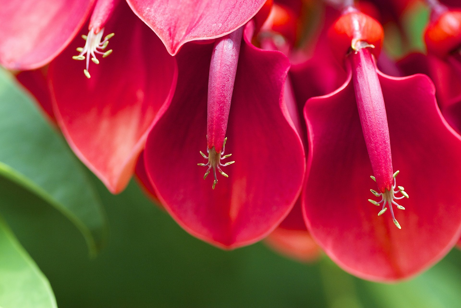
<question>depth of the stamen cluster at (215, 162)
Report lengths in cm. Just the number.</question>
<answer>13.3</answer>
<question>How far into the scene is the flower stamen at (389, 198), counting from the camera, in cm? Just the number.</question>
<answer>13.6</answer>
<question>Taking 6 cm as the threshold, is the red flower at (245, 142) beyond it from the camera? Answer yes or no.</question>
<answer>Yes</answer>
<question>So is the elongated pink flower tube at (220, 99) further from the camera than 9 cm, would you say? Answer yes or no.</question>
<answer>Yes</answer>
<question>Pixel (186, 68): less than 8 cm from camera? Answer yes or no.</question>
<answer>No</answer>
<question>I'm wondering how far the flower stamen at (389, 198) is from the stamen cluster at (215, 162). Report lengths in cm. Just the number.</question>
<answer>3.7</answer>
<question>Give me the range from the camera to pixel (177, 169). Report lengths in cm. Just the number.</question>
<answer>14.6</answer>
